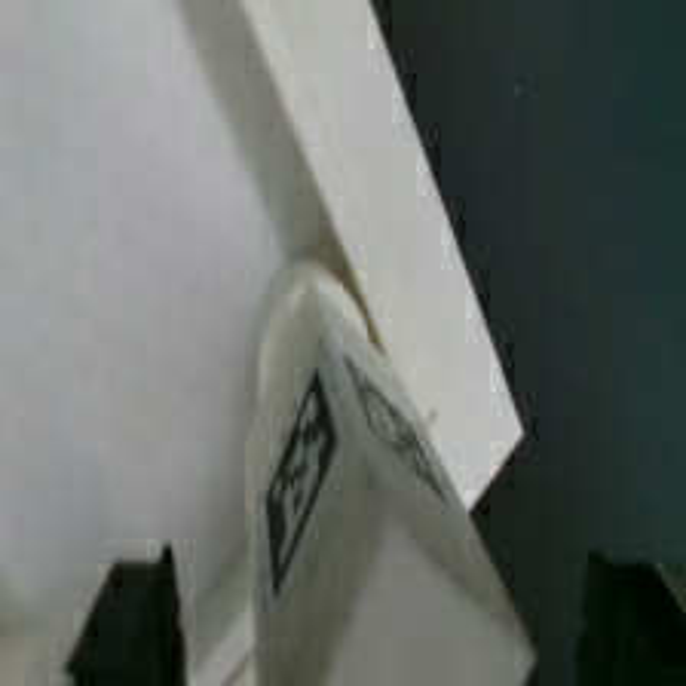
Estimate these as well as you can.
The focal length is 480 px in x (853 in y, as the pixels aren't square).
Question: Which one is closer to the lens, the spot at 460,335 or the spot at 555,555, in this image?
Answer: The closer one is the spot at 460,335.

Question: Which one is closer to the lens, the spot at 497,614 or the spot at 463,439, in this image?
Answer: The closer one is the spot at 497,614.

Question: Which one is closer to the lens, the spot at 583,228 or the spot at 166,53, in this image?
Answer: The closer one is the spot at 166,53.

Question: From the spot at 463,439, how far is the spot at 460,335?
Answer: 0.7 inches or so.

